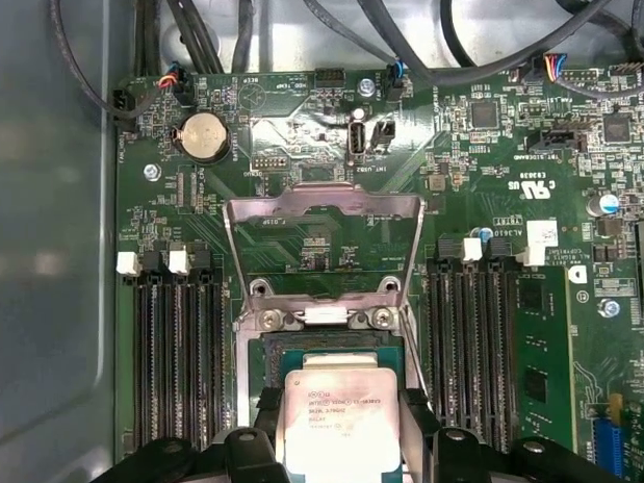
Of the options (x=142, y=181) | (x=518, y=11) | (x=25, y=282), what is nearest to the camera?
(x=25, y=282)

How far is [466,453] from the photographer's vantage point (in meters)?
0.100

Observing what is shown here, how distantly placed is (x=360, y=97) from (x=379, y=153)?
2.7cm

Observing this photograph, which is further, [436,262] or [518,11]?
[518,11]

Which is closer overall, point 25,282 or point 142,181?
point 25,282

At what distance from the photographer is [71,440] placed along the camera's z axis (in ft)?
0.479

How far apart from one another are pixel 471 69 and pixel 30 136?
0.168m

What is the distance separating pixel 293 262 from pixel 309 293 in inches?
0.57

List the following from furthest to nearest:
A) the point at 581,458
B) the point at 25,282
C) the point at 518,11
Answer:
the point at 518,11, the point at 25,282, the point at 581,458

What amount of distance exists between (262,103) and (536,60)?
11.7cm

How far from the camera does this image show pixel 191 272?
16.8 centimetres

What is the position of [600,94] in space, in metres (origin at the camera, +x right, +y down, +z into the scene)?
(0.114, -0.060, 0.169)

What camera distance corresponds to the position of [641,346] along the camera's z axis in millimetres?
174

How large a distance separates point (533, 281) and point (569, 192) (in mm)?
50

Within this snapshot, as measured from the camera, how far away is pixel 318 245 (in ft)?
0.581

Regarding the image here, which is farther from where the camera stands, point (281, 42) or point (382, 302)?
point (281, 42)

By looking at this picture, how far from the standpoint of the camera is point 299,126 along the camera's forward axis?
18.1 cm

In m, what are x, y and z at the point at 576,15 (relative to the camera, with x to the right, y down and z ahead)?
(0.104, -0.093, 0.169)

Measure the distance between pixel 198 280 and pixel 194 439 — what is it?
66 millimetres

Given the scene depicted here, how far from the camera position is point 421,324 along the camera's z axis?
174 mm

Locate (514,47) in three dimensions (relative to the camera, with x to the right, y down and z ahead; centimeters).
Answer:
(9.2, -9.3, 19.8)

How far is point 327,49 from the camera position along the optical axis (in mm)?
198

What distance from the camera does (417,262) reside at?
0.176m
